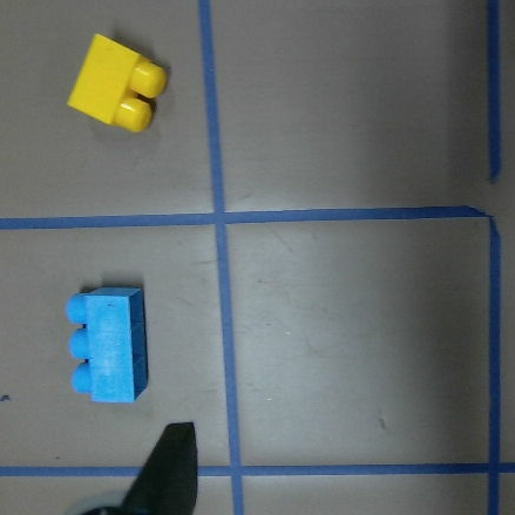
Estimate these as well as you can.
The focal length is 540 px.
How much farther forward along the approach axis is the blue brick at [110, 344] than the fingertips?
roughly 29.5 cm
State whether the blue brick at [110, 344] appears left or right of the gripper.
left
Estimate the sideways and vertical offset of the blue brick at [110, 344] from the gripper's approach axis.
left: 19.5 cm, down: 6.9 cm
